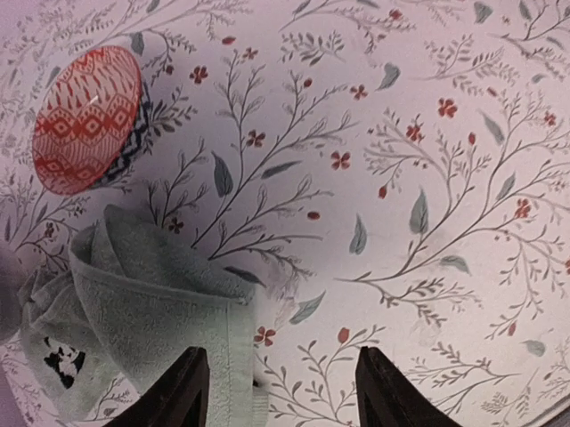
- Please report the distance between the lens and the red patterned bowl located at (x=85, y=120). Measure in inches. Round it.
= 9
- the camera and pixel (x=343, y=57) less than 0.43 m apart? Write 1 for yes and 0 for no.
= 1
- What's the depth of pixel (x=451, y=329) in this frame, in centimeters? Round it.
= 18
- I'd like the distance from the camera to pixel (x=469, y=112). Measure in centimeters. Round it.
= 19
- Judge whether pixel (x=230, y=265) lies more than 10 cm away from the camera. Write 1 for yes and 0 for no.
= 1
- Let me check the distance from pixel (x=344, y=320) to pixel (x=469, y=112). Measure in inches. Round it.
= 7
